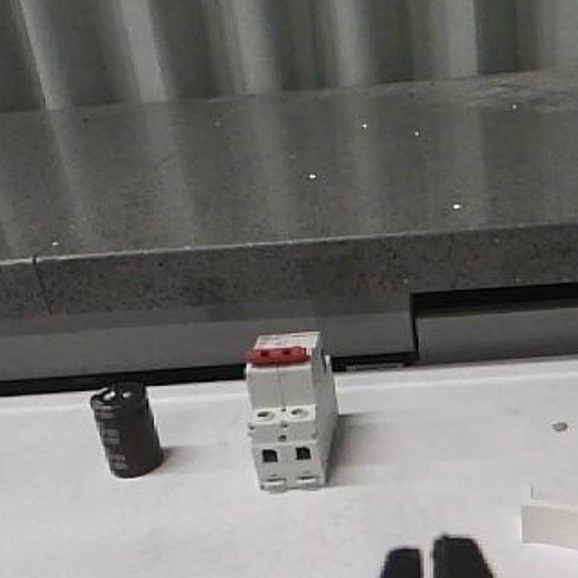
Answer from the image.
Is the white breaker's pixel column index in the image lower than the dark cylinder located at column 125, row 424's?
no
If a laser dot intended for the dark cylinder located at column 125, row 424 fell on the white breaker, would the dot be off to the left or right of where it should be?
right
